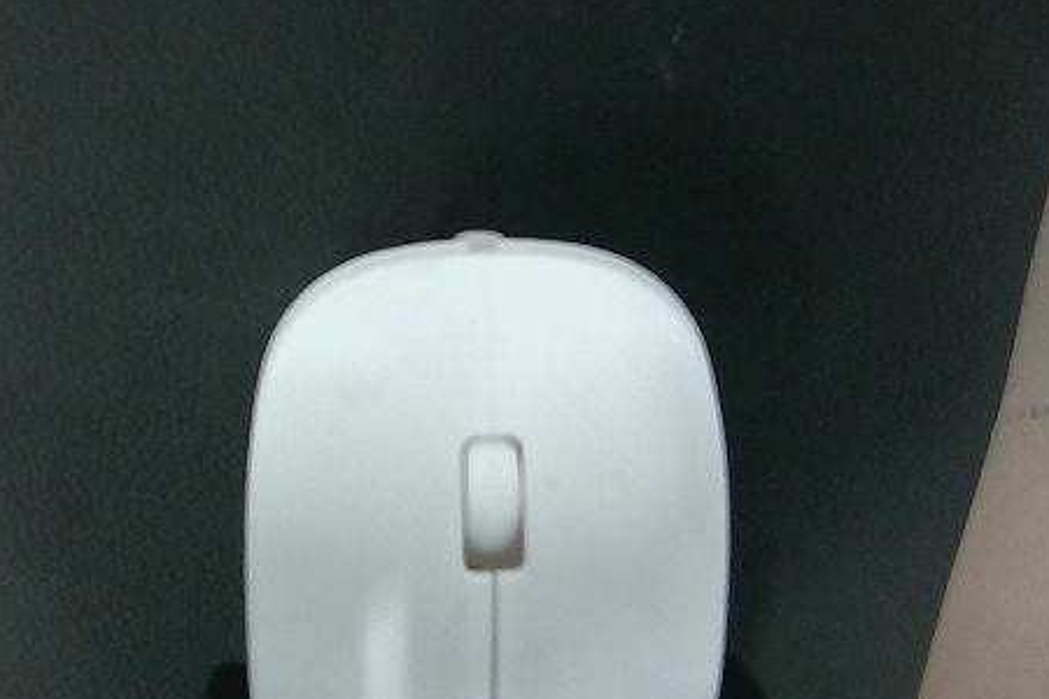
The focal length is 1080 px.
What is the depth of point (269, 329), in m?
0.16
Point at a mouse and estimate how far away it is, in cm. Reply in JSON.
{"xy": [486, 485], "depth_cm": 13.2}
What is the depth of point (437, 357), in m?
0.13
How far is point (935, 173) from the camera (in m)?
0.16
